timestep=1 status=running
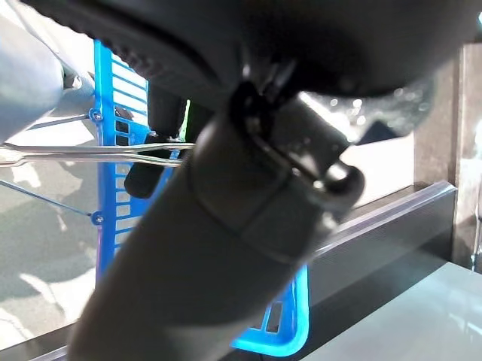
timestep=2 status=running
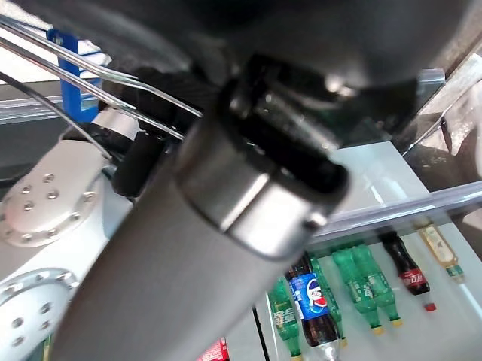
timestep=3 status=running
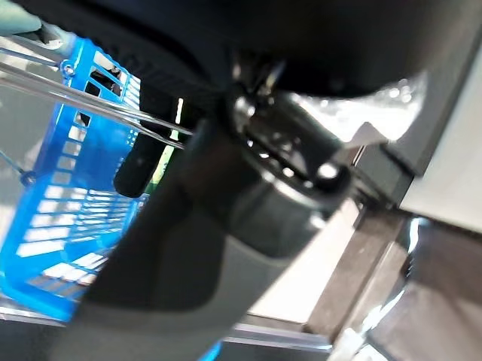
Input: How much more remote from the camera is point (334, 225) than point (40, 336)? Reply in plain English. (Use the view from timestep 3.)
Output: Point (334, 225) is farther by 487 mm.
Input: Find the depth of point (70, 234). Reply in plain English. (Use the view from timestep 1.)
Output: 465 mm.
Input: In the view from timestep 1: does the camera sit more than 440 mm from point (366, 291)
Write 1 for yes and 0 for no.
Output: 1
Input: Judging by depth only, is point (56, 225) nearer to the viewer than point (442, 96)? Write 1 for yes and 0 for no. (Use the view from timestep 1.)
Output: 1
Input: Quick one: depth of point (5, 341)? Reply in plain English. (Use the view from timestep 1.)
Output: The camera is 442 mm from point (5, 341).
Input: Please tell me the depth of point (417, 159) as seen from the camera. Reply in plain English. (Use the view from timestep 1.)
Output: Looks like 873 mm.
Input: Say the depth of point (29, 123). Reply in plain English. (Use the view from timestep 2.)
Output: Close to 524 mm.
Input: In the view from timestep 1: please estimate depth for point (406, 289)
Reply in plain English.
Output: 772 mm or so.
